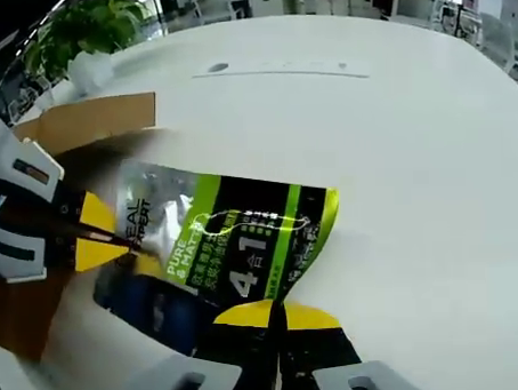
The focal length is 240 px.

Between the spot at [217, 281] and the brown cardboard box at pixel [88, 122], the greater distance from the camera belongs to the brown cardboard box at pixel [88, 122].
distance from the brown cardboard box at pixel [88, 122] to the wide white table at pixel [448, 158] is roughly 32.7 centimeters
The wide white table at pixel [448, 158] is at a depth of 17.1 centimeters.
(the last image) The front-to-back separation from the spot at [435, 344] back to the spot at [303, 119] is 14.8 centimeters.
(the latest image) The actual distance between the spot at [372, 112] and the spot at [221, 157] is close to 16.6 centimeters.
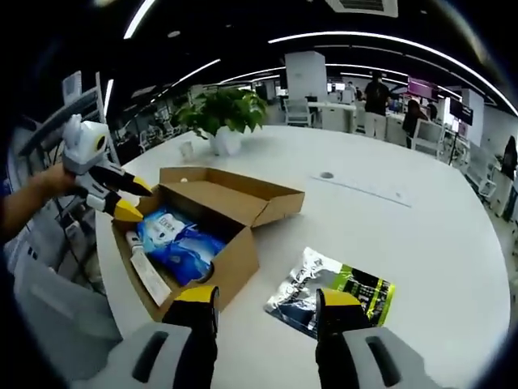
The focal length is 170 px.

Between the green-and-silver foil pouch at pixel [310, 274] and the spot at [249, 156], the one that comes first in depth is the green-and-silver foil pouch at pixel [310, 274].
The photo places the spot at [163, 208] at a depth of 36.7 centimeters.
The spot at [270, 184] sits 35.4 centimeters from the camera.
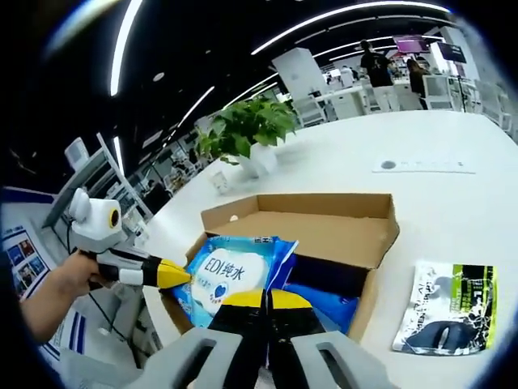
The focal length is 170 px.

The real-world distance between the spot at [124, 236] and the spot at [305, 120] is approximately 347.4 centimeters.
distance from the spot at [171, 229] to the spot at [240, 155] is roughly 48.8 centimeters
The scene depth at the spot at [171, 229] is 73.3 centimeters.
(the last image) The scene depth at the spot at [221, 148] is 56.4 centimeters.
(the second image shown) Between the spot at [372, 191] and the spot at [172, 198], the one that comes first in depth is the spot at [172, 198].
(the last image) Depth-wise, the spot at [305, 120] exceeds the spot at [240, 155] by 228.2 centimeters.
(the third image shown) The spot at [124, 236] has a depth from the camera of 159.9 centimeters.
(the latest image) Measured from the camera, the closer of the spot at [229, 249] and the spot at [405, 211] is the spot at [229, 249].
